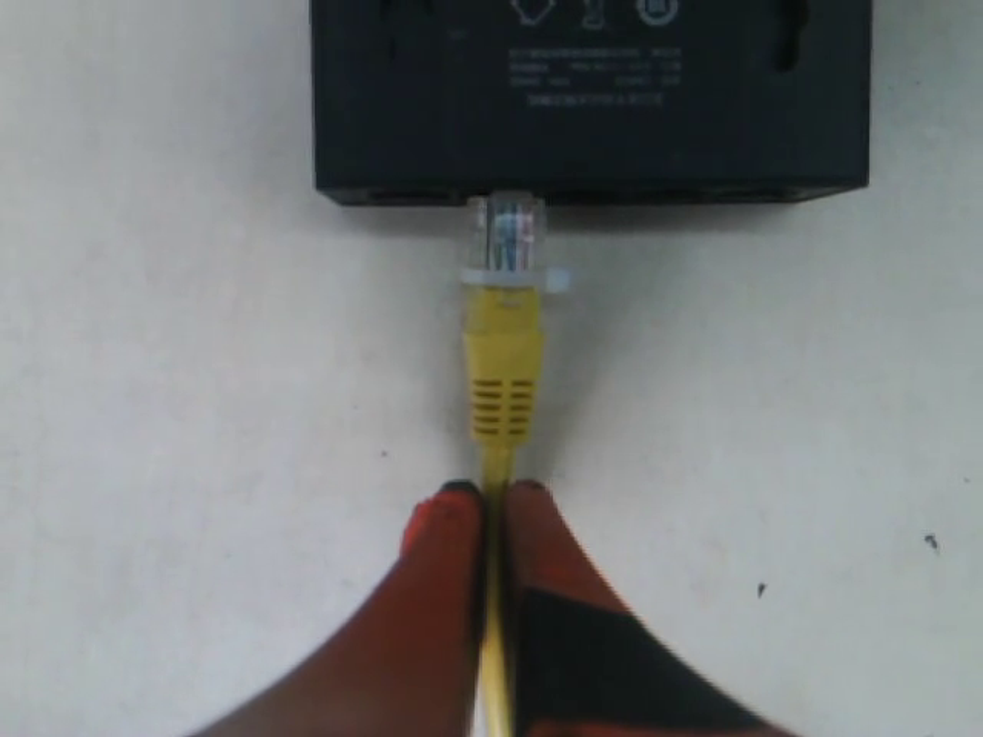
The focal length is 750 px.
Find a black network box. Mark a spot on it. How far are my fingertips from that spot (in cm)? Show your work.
Where the fingertips would meet: at (500, 535), depth ~ 12.0 cm
Black network box: at (452, 100), depth ~ 11.4 cm
Forward = object depth - fingertip depth = 11.4 - 12.0 = -0.6 cm
Right of the fingertips ~ -0.7 cm
Down from the fingertips ~ -6.7 cm
Total distance = sqrt(forward**2 + right**2 + down**2) = sqrt((-0.6)**2 + (-0.7)**2 + (-6.7)**2) = 6.8 cm
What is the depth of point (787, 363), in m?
0.134
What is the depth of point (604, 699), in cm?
6.4
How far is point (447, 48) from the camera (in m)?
0.114
